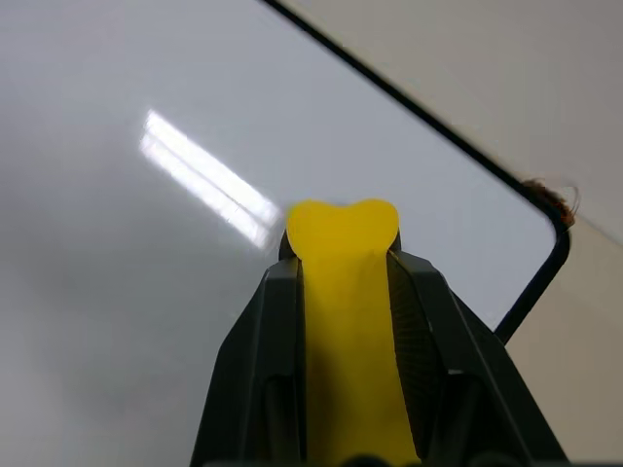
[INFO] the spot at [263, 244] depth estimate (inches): 5
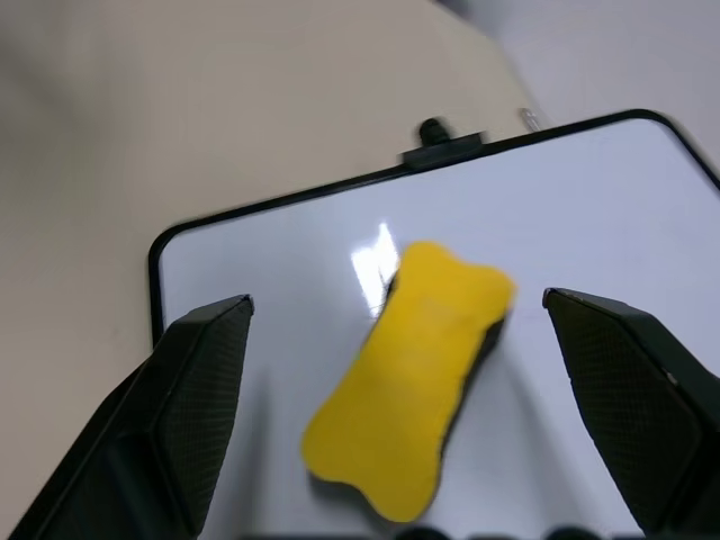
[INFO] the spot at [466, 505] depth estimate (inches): 5
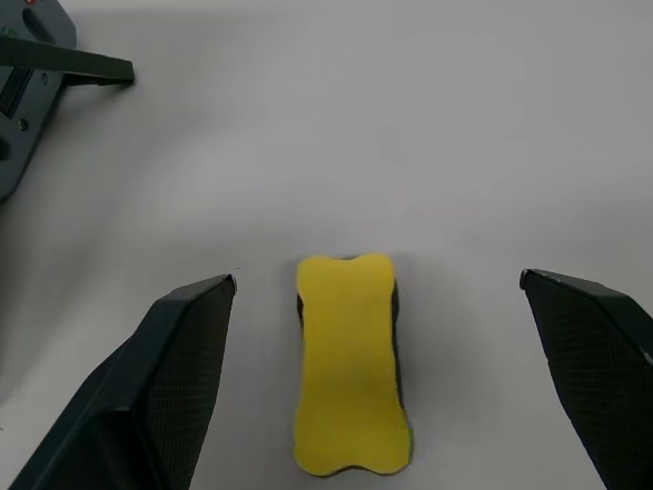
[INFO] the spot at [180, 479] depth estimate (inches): 3
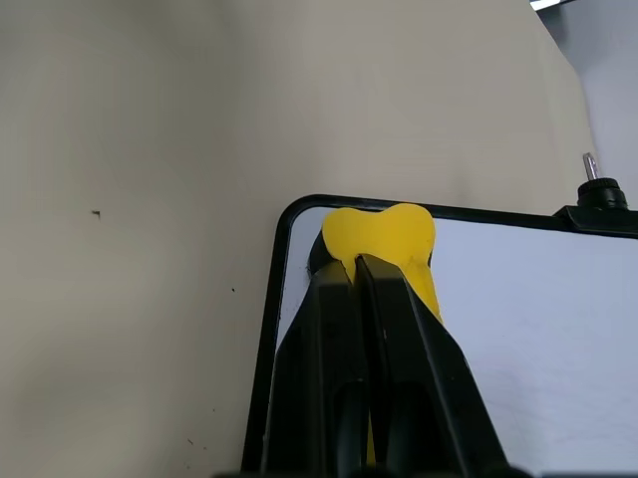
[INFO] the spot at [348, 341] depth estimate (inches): 3
